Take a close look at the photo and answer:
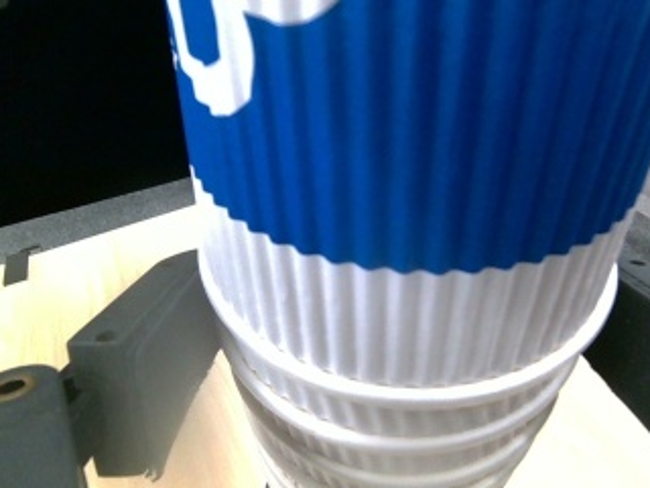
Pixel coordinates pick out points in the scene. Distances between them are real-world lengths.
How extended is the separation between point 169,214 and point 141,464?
483 mm

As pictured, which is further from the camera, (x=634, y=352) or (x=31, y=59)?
(x=31, y=59)

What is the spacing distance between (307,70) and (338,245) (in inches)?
0.69

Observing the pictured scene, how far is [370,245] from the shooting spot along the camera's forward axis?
0.046m

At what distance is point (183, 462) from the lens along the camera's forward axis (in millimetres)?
315

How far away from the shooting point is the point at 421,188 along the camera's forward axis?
0.138 feet

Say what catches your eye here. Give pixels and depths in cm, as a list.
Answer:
- rolled rims [403, 397]: 5.5 cm

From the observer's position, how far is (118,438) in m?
0.068

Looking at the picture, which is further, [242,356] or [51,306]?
[51,306]

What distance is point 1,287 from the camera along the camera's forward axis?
1.475ft

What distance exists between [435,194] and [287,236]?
0.055 feet

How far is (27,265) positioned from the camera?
470 mm

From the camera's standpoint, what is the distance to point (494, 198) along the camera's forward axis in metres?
0.042

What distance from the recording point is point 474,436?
61 mm

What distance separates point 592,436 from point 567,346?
12.85 inches

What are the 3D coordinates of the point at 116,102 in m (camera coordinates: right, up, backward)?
(-0.578, 0.395, -1.265)

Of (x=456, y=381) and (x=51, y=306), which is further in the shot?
(x=51, y=306)

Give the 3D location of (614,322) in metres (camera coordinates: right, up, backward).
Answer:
(0.054, -0.015, -0.079)
